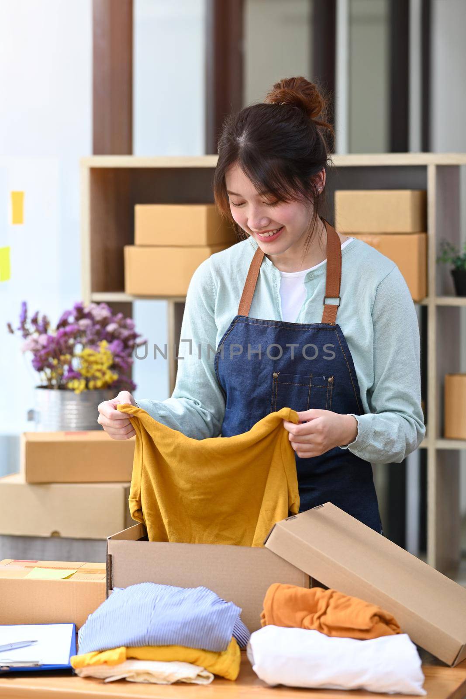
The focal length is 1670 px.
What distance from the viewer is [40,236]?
21.7ft

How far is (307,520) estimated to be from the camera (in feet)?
8.59

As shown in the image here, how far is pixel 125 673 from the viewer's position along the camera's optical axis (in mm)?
2242

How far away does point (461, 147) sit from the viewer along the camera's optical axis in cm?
779

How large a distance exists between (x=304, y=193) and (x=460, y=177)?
3375mm

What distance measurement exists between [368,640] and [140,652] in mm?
315

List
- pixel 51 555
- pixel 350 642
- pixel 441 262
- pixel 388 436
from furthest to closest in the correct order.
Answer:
pixel 441 262, pixel 51 555, pixel 388 436, pixel 350 642

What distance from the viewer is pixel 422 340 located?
270 inches

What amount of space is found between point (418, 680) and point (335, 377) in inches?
50.1

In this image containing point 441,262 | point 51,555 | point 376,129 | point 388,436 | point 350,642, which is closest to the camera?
point 350,642

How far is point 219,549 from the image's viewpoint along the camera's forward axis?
8.31 ft

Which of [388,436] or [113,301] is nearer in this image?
[388,436]

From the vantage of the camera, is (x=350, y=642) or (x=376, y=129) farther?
(x=376, y=129)

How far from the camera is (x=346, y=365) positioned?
11.0 ft

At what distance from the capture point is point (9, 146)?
6.38 meters

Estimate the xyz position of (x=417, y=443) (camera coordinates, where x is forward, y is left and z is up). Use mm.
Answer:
(3277, -362, -185)

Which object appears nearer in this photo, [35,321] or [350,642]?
[350,642]

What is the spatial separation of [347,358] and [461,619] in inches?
37.2

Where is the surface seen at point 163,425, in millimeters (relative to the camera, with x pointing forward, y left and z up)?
(2943, 122, -133)

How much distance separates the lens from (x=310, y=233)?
3.46m

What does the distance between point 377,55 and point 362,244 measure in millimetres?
4987

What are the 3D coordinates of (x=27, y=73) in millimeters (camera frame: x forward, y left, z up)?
(6375, 785, 1052)

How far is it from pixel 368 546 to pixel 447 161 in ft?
10.0
